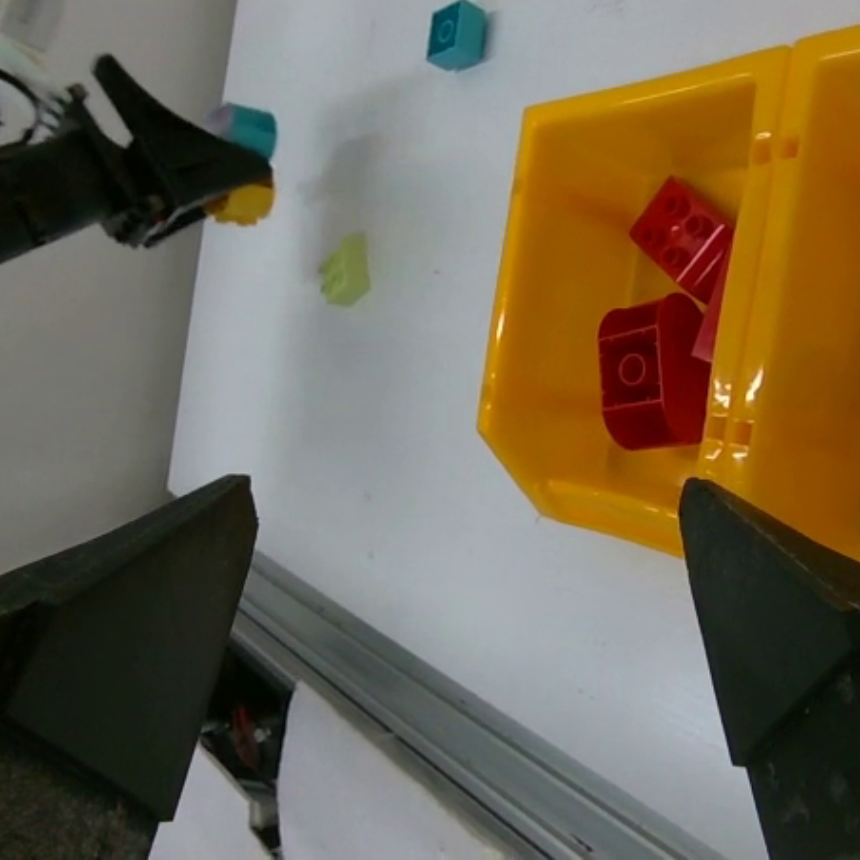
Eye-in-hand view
**Question:** Would you need to subtract from the red bricks's x-coordinate to reach the centre's x?
1) no
2) yes
**Answer:** 2)

**Question:** If the red bricks were knocked straight sideways toward the farther of the photo's left and right edges, which edge would it head for, left or right?
1) left
2) right
**Answer:** 1)

